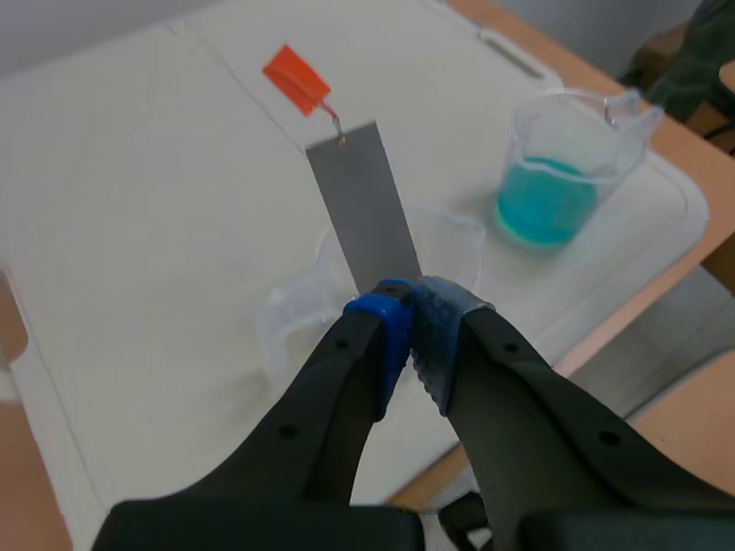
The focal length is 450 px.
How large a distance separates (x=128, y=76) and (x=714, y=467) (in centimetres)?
76.4

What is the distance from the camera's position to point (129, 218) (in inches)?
14.78

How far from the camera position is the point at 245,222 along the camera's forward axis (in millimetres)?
380

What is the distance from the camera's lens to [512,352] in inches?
3.55

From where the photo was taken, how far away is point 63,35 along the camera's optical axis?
577 millimetres

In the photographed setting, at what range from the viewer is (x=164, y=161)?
41.0 cm

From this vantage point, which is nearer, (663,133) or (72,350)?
(72,350)

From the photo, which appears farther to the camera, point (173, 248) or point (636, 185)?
point (636, 185)

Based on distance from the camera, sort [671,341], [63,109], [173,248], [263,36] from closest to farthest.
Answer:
1. [173,248]
2. [63,109]
3. [263,36]
4. [671,341]

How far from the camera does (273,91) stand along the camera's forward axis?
46.6cm

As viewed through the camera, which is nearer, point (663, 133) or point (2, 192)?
point (2, 192)

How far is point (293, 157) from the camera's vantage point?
0.419m

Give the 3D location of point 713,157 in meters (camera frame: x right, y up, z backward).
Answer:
(0.594, 0.220, -0.775)

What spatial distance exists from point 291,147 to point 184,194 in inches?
4.20

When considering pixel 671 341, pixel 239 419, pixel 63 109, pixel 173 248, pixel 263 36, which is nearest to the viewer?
pixel 239 419

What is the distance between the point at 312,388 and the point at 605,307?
32.5cm

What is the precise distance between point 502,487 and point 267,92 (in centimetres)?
46.5

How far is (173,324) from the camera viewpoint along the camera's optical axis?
32.9 cm

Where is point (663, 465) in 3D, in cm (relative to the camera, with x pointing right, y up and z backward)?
(4.0, -2.5, -6.2)

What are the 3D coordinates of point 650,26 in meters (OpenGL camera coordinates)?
(0.868, 0.803, -1.391)

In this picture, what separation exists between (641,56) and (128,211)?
1688 millimetres

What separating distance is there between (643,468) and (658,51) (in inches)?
69.61

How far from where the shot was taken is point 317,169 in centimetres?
25.7
